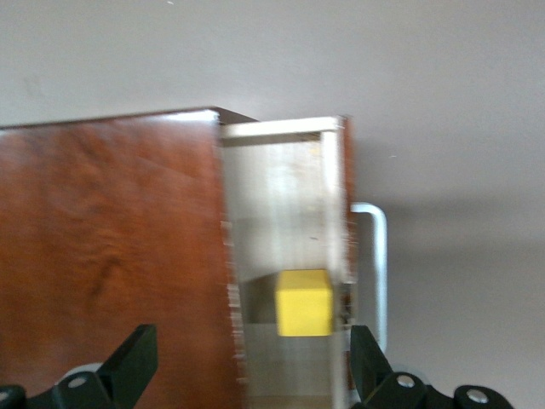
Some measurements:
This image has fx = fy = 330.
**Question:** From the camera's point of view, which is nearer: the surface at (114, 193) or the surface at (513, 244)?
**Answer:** The surface at (114, 193).

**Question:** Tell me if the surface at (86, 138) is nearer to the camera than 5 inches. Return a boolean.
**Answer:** False

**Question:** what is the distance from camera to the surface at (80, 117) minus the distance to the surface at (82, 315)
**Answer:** 7.0 inches.

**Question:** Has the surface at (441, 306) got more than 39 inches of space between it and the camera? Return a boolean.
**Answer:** False

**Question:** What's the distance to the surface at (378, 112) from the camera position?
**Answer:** 16.8 inches.

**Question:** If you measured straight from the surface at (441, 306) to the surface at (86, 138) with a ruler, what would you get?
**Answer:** 19.0 inches.

